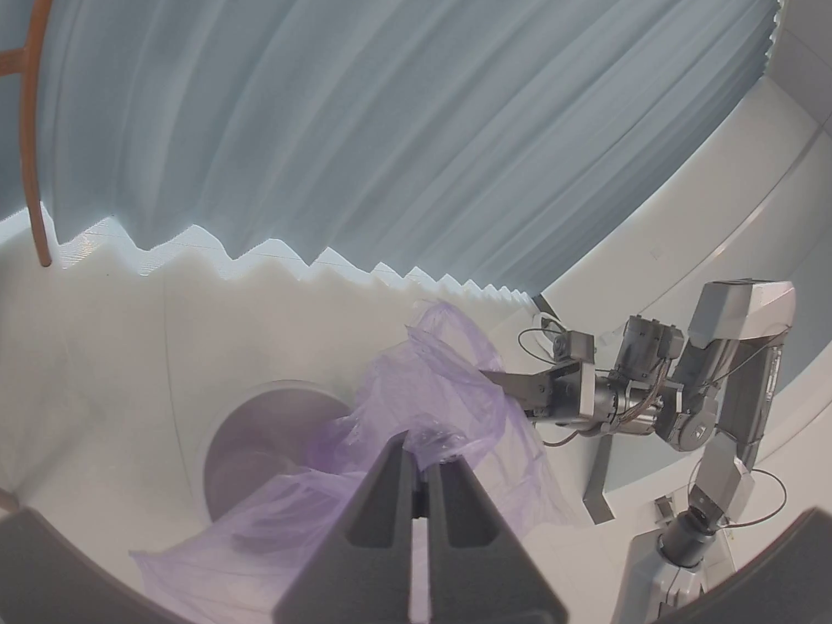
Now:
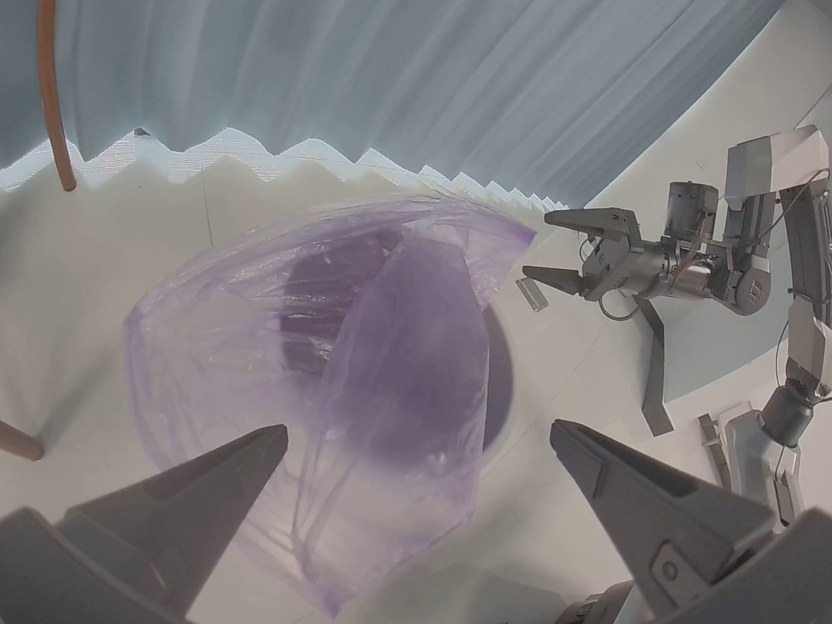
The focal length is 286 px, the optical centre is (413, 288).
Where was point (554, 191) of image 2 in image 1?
[511, 281]
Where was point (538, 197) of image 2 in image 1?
[494, 288]
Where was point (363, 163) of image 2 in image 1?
[320, 262]
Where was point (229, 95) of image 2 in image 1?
[197, 196]
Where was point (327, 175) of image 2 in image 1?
[283, 274]
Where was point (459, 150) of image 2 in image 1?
[413, 249]
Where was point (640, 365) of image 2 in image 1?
[587, 451]
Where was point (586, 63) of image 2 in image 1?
[541, 172]
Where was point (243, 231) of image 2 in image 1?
[196, 334]
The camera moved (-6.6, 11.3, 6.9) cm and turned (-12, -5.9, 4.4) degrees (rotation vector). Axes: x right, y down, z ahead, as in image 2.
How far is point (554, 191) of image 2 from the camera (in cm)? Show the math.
In image 1: (511, 281)
Lens distortion: too large to triangulate
Estimated depth ≈ 141.7 cm
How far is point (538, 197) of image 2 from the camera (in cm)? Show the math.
In image 1: (494, 288)
Lens distortion: too large to triangulate
Estimated depth ≈ 139.4 cm
